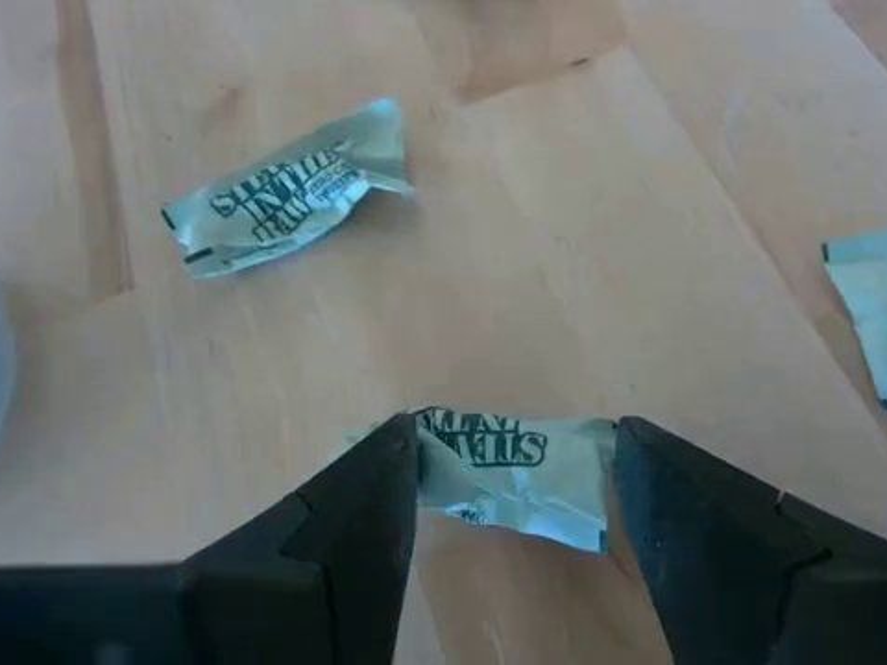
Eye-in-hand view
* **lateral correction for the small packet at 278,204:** left
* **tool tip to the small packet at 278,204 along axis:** 3.9 centimetres
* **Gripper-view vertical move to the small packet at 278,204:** up
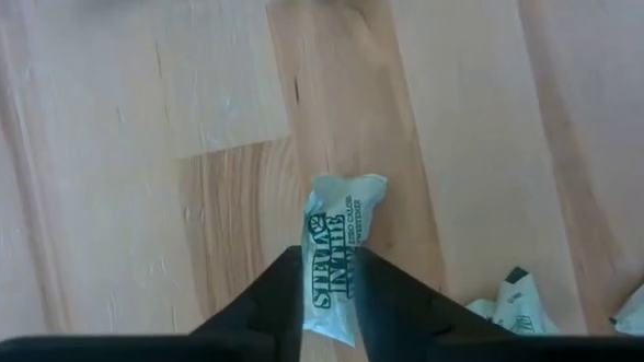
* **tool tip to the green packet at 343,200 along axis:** 0.9 centimetres
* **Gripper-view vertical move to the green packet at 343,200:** up
